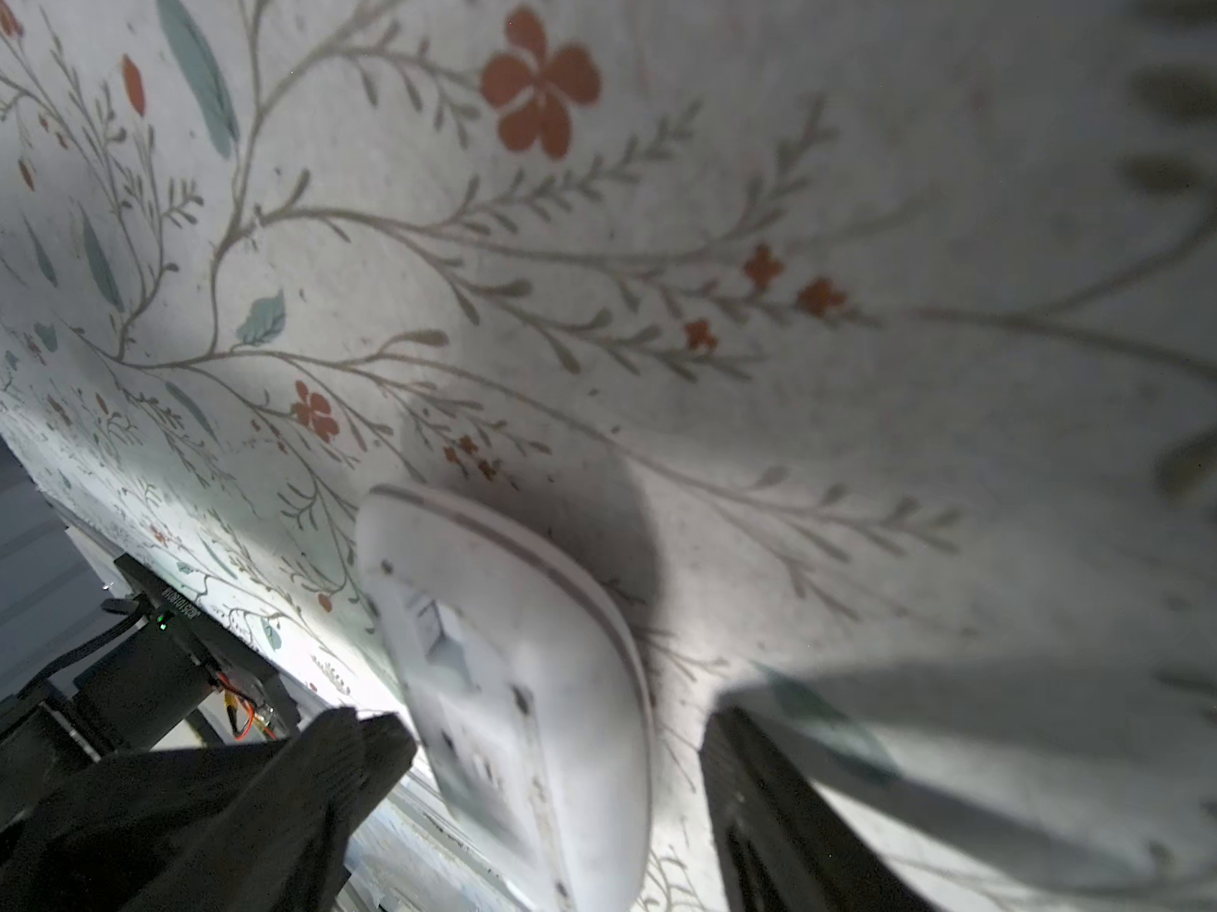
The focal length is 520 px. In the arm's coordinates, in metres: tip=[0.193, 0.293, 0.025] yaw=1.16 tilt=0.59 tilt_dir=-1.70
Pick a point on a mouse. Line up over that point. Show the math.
Mouse: at (540, 692)
Spot straight below the gripper: (540, 736)
Gap right in the image ≈ 0.002 m
Gap up in the image ≈ 0.016 m
Image right, in the arm's axes = (cos(yaw), sin(yaw)) = (cos(1.16), sin(1.16)) = (0.399, 0.917)
Image up, in the arm's axes = (-sin(yaw), cos(yaw)) = (-0.917, 0.399)
Move = gap right × image right + gap up × image up = 0.002 × (0.399, 0.917) + 0.016 × (-0.917, 0.399) = (-0.014, 0.008) m
New position = tip + move = (0.193, 0.293) + (-0.014, 0.008) = (0.179, 0.301) m
Distance to move = √((-0.014)² + 0.008²) = 0.016 m
Lined up already (within 0.02 m)? 0.016 < 0.02, so yes
